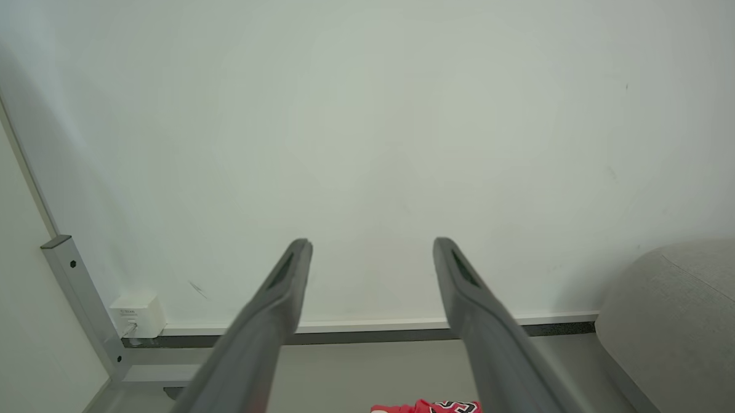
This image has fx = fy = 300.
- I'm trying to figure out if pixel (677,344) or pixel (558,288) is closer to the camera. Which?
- Pixel (677,344).
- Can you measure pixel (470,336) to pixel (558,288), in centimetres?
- Approximately 79.2 centimeters.
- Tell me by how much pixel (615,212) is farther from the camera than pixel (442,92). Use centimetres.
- Approximately 9.8 centimeters.
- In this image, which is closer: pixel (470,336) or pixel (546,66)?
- Pixel (470,336).
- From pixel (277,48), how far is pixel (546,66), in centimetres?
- Approximately 46.5 centimeters.
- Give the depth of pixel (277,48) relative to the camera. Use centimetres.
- Approximately 50.9 centimeters.
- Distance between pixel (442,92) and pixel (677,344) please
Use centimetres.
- Approximately 56.4 centimeters.
